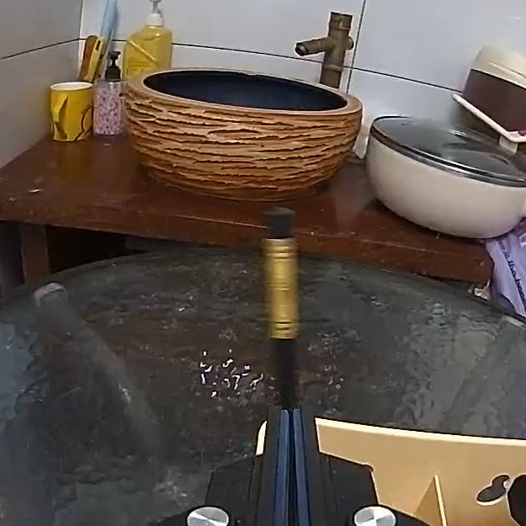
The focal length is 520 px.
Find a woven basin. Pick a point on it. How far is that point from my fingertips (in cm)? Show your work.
Where the fingertips would meet: at (292, 420), depth ≈ 13.1 cm
Woven basin: at (211, 131), depth ≈ 66.0 cm
Forward = object depth − fingertip depth = 66.0 − 13.1 = 52.9 cm
Right of the fingertips ≈ -10.8 cm
Down from the fingertips ≈ -24.0 cm
Straight-line distance = √(forward² + right² + down²) = √(52.9² + (-10.8)² + (-24.0)²) = 59.1 cm
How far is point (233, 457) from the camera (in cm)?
35.6
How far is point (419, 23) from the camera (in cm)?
96.7
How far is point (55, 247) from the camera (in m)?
0.743
